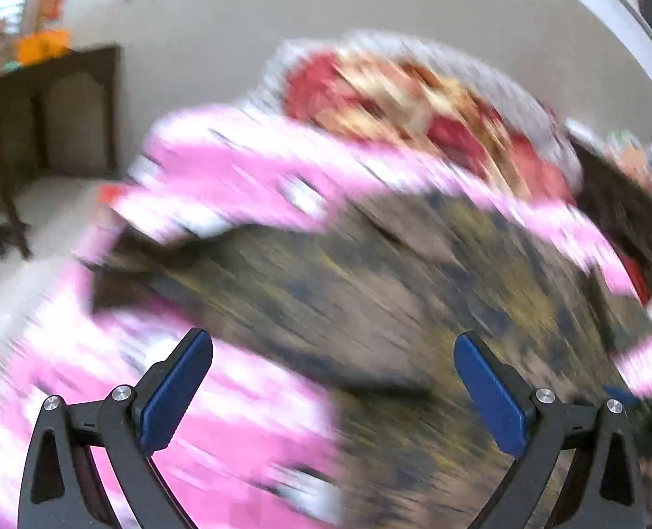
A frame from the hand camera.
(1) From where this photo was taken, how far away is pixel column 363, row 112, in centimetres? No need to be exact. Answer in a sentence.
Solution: The estimated depth of pixel column 363, row 112 from the camera is 52 centimetres.
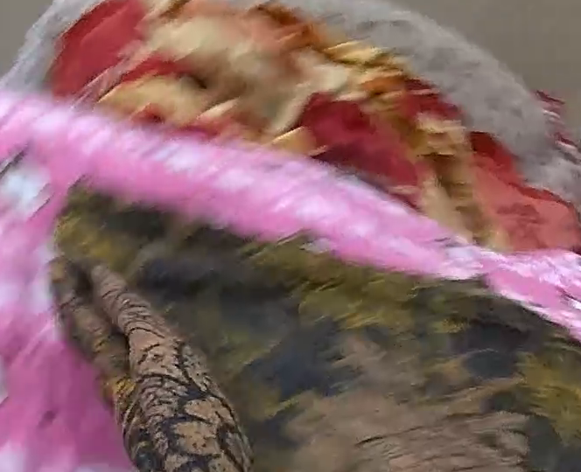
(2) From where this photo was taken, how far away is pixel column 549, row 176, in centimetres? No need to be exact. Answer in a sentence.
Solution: The estimated depth of pixel column 549, row 176 from the camera is 117 centimetres.
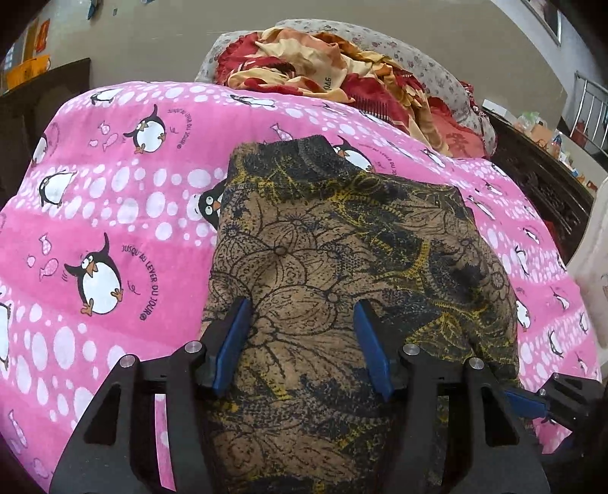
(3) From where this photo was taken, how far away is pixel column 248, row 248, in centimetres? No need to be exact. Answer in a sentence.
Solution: The estimated depth of pixel column 248, row 248 from the camera is 13 centimetres.
